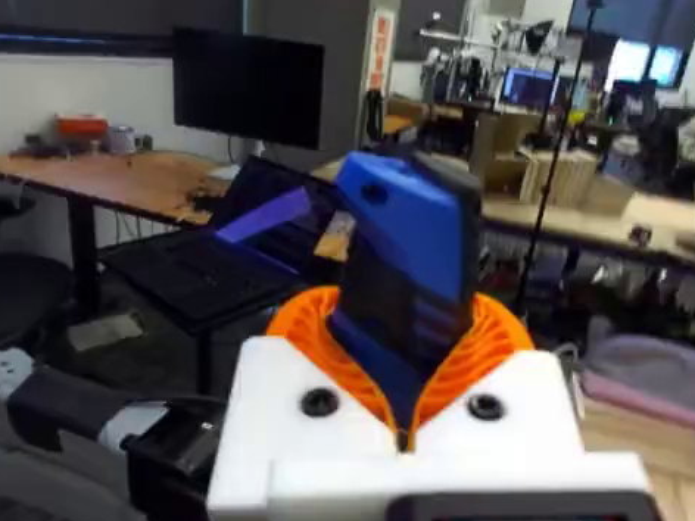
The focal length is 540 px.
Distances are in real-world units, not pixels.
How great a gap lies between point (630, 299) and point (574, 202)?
672 mm

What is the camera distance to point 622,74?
5462 millimetres

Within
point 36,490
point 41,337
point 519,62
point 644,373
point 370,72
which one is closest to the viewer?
point 36,490

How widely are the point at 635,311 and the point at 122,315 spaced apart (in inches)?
94.52

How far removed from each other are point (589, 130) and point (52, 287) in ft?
13.032

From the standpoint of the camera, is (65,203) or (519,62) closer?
(65,203)

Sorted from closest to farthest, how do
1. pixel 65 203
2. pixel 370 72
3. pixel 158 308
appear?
pixel 158 308 < pixel 65 203 < pixel 370 72

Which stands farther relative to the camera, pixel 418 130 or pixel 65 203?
pixel 418 130

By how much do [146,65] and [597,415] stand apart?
2.156 m

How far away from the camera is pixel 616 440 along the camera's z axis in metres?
0.737

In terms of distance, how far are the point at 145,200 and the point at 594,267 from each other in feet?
7.492

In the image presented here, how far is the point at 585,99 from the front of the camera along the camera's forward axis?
15.855ft

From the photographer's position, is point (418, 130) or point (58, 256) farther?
point (418, 130)

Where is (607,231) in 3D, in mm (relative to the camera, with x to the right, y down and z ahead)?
(1012, -112, 2022)

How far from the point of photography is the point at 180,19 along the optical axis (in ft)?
7.684

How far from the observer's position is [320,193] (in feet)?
3.536

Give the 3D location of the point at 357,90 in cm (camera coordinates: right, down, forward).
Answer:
(4.9, -83.1, 262.0)

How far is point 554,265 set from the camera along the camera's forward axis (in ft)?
9.433

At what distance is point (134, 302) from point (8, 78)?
1125mm

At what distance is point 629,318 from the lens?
248.9cm

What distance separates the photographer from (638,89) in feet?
17.290

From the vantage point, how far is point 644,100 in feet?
17.340

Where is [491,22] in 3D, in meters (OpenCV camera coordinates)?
(1.498, -2.486, 5.482)
